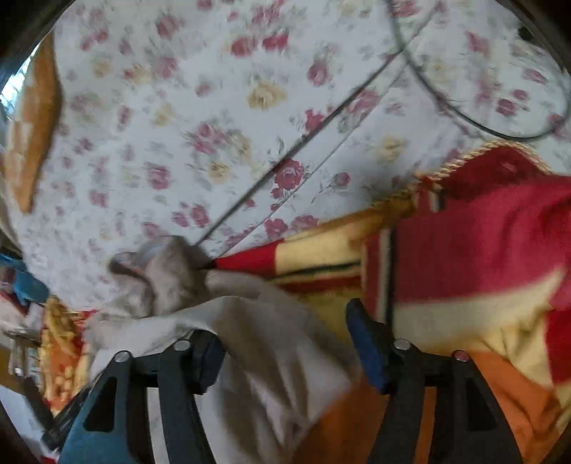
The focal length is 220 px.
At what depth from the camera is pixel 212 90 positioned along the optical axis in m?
0.137

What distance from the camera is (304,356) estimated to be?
4.48 inches

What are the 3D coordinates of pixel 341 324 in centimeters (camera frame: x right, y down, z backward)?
(3.6, 5.6, -14.3)

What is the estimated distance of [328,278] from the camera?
0.165m

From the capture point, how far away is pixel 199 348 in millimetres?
76

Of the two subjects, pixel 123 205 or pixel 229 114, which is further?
pixel 123 205

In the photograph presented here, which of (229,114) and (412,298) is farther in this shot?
(229,114)

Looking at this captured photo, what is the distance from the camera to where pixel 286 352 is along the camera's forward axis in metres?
0.114

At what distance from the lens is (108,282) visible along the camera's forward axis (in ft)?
0.884

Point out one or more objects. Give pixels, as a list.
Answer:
- thin cable (286, 157)

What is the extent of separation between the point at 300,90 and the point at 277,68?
0.087ft

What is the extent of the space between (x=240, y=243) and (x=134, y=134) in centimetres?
16.7

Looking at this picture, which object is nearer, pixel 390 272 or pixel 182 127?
pixel 390 272

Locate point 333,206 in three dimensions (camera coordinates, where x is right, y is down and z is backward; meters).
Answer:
(0.036, -0.031, -0.176)

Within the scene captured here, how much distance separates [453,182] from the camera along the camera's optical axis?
0.124 metres

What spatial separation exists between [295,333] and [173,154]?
6.85 inches

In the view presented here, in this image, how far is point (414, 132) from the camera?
130 millimetres

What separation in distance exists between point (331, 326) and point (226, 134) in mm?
163
